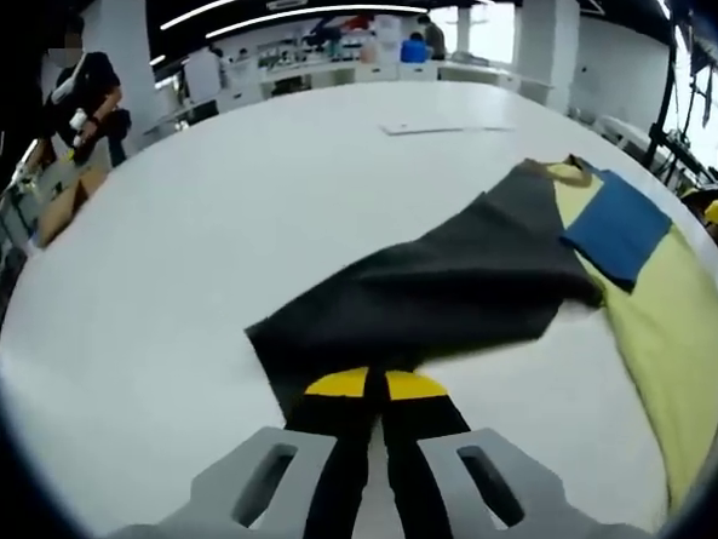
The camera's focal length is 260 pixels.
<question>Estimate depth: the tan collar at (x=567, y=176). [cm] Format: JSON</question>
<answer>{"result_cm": 24.2}</answer>
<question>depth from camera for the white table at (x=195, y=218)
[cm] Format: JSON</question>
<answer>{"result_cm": 25.2}</answer>
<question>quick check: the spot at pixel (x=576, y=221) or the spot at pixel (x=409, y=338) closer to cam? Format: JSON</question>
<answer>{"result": "spot at pixel (x=409, y=338)"}</answer>
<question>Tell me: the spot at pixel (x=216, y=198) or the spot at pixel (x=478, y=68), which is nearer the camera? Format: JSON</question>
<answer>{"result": "spot at pixel (x=216, y=198)"}</answer>
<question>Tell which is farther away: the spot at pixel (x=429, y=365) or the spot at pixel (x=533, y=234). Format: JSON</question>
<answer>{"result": "spot at pixel (x=533, y=234)"}</answer>
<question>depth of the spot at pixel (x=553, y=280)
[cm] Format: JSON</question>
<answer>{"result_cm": 13.3}</answer>
